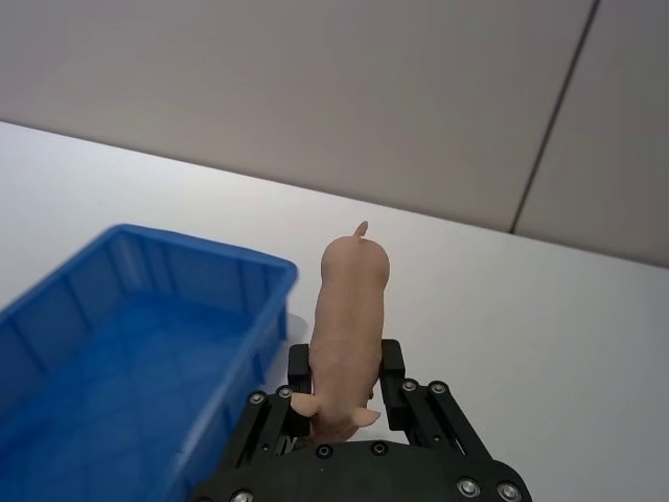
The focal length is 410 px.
Estimate depth: the surface at column 571, row 485. [centimeters] A rough figure will do. Format: JSON
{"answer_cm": 28}
Estimate depth: the surface at column 246, row 28. [centimeters] A rough figure will do. Format: JSON
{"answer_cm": 48}
Looking at this photo, what's the depth of the surface at column 488, row 35 in centimeters? A rough figure will do. Format: JSON
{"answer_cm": 41}
